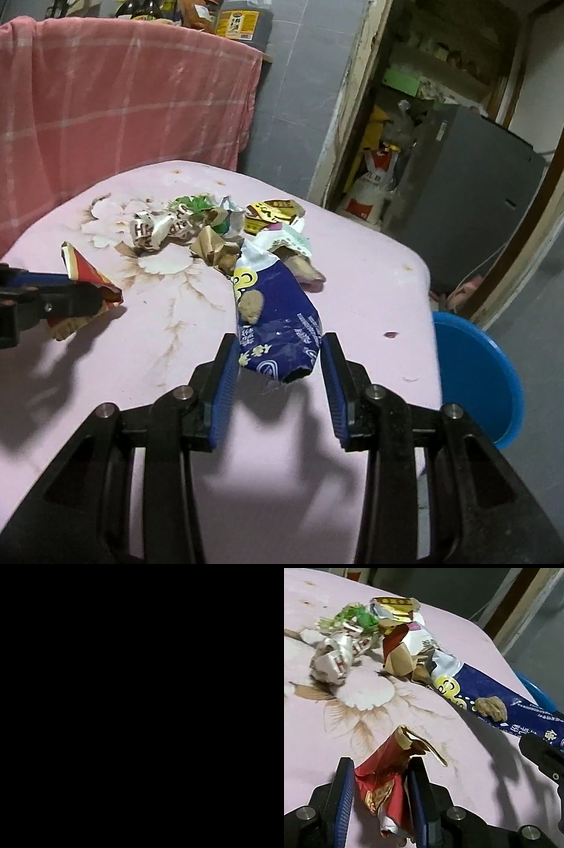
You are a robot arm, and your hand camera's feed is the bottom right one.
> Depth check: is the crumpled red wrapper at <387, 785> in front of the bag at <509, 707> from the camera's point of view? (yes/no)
yes
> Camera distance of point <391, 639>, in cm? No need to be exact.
around 21 cm
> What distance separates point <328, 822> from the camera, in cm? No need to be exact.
around 7 cm
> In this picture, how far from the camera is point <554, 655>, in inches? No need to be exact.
around 36 in
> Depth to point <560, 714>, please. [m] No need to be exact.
around 0.19 m
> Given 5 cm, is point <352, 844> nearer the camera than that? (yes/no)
no
